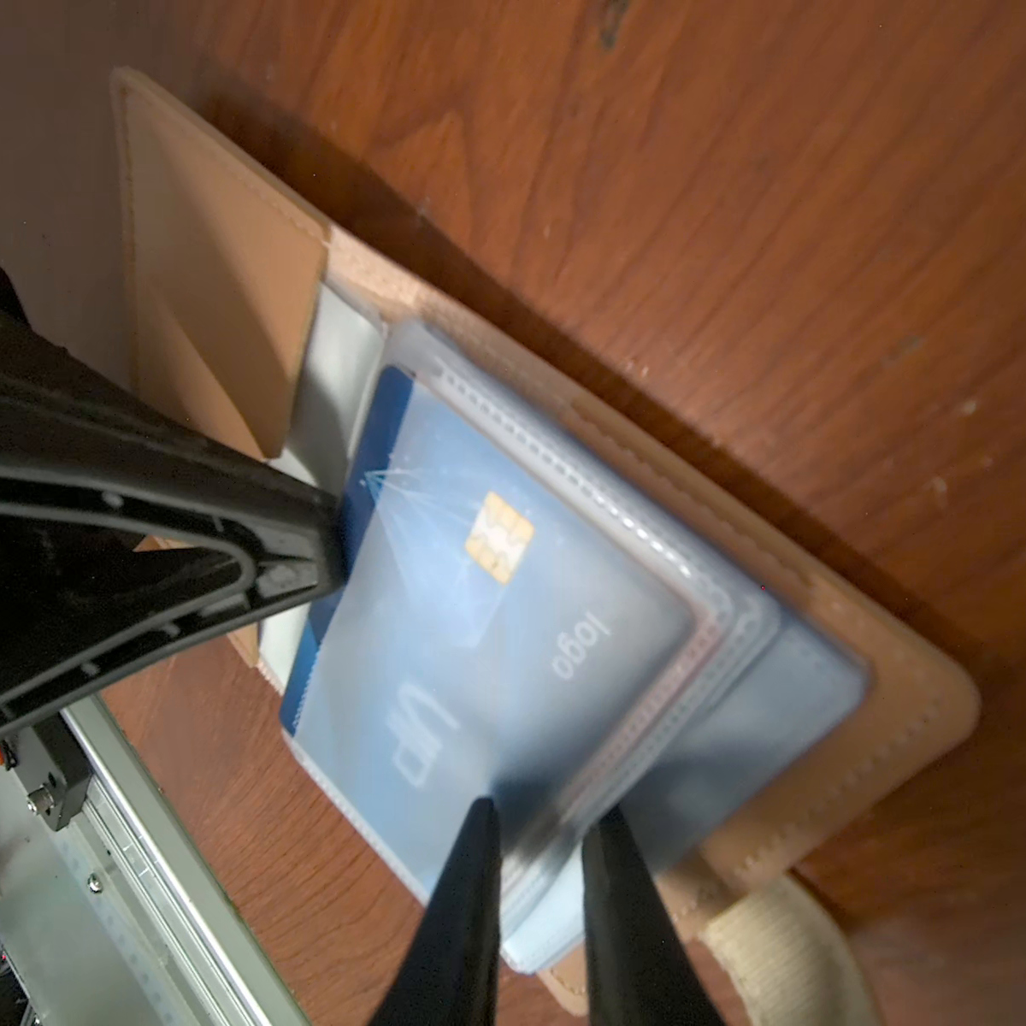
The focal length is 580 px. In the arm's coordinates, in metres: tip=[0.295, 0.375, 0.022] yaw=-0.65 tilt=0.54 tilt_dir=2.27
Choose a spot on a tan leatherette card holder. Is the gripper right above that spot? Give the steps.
Tan leatherette card holder: pixel (912, 721)
Spot straight below the gripper: (539, 826)
Error right in the picture ≈ 0.046 m
Error up in the picture ≈ 0.034 m
Picture right, in the arm's axes = (cos(yaw), sin(yaw)) = (cos(-0.65), sin(-0.65)) = (0.796, -0.605)
Picture up, in the arm's axes = (-sin(yaw), cos(yaw)) = (0.605, 0.796)
Move = error right * picture right + error up * picture up = 0.046 * (0.796, -0.605) + 0.034 * (0.605, 0.796) = (0.057, -0.001) m
Goal = tip + move = (0.295, 0.375) + (0.057, -0.001) = (0.352, 0.374) m
Length of the move = sqrt(0.057^2 + (-0.001)^2) = 0.057 m
Lined up (within 0.02 m)? 0.057 >= 0.02, so no
